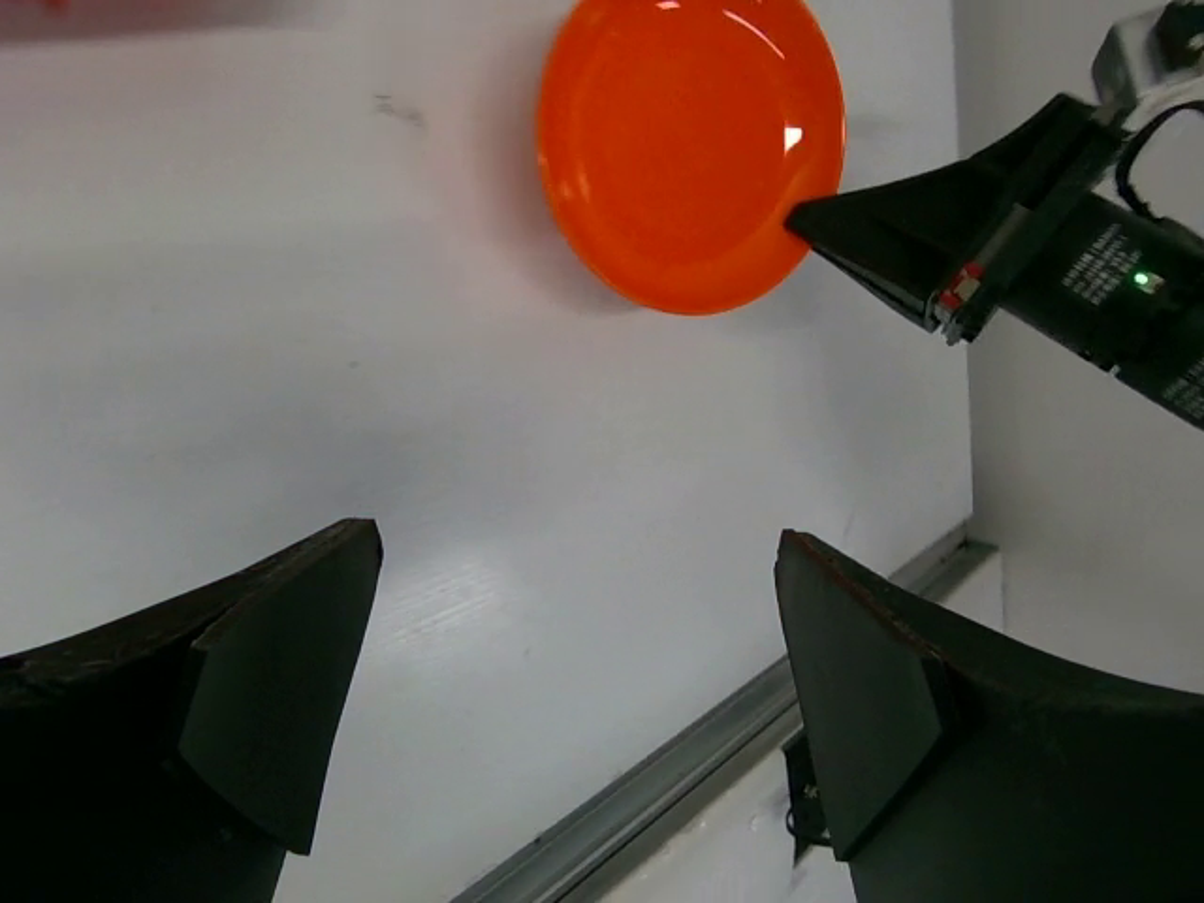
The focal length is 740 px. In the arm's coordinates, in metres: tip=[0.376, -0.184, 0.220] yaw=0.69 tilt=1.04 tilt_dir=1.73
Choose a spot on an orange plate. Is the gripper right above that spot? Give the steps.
Orange plate: pixel (691, 113)
Spot straight below the gripper: (268, 479)
Gap right in the picture: about 0.169 m
Gap up in the picture: about 0.169 m
Picture right, in the arm's axes = (cos(yaw), sin(yaw)) = (cos(0.69), sin(0.69)) = (0.771, 0.637)
Picture up, in the arm's axes = (-sin(yaw), cos(yaw)) = (-0.637, 0.771)
Move = gap right * picture right + gap up * picture up = 0.169 * (0.771, 0.637) + 0.169 * (-0.637, 0.771) = (0.023, 0.238) m
Target = tip + move = (0.376, -0.184) + (0.023, 0.238) = (0.399, 0.054) m
Length of the move = sqrt(0.023^2 + 0.238^2) = 0.239 m
Lined up (within 0.02 m)? 0.239 >= 0.02, so no
